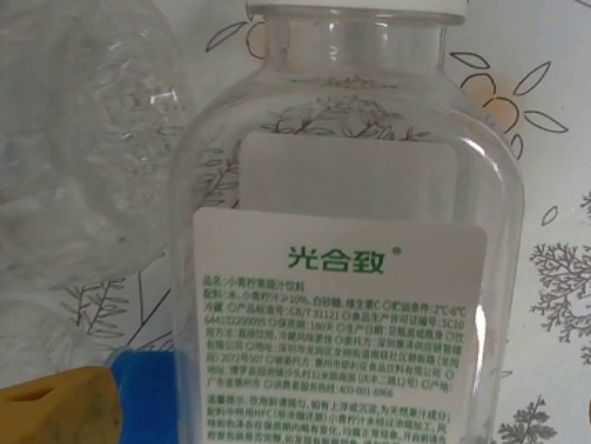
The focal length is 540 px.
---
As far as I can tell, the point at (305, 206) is 4 inches from the camera.
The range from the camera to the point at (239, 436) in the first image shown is 5 inches.
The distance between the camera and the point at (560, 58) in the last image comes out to 5 inches.
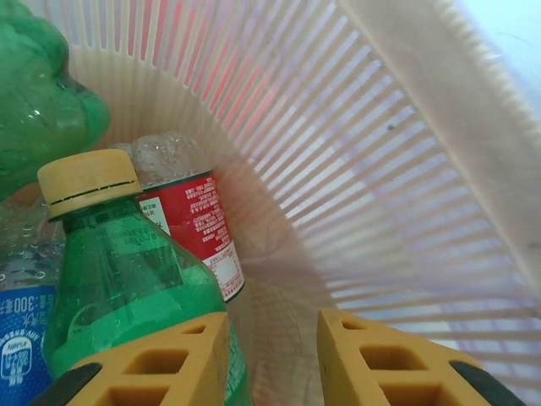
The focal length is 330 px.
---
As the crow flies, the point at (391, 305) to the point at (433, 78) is 3 inches.
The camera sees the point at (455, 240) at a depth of 4 inches.
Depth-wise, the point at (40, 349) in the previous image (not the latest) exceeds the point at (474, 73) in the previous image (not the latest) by 2 inches.
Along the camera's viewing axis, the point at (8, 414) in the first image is 3 inches out.
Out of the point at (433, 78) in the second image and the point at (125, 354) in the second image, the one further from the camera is the point at (433, 78) in the second image.
